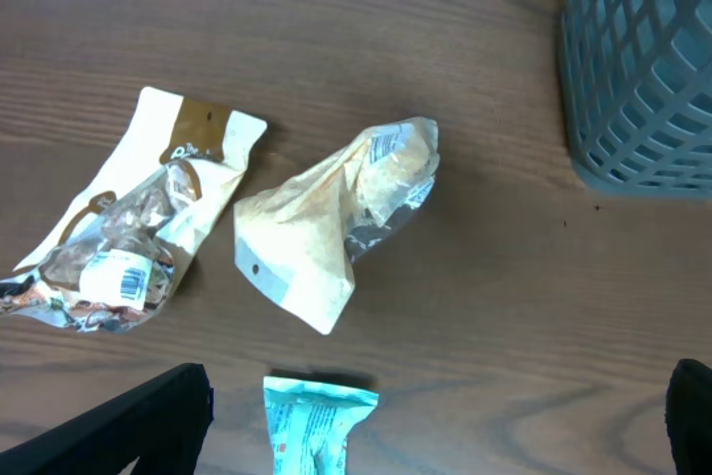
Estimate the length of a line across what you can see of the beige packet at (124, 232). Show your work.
Actual size ≈ 21.3 cm
Edges: (53, 324), (224, 106)
Size in pixels = √((224 - 53)² + (324 - 106)²) = 277 px
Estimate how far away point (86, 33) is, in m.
0.42
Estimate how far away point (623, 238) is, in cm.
40.1
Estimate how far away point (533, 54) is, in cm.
46.1
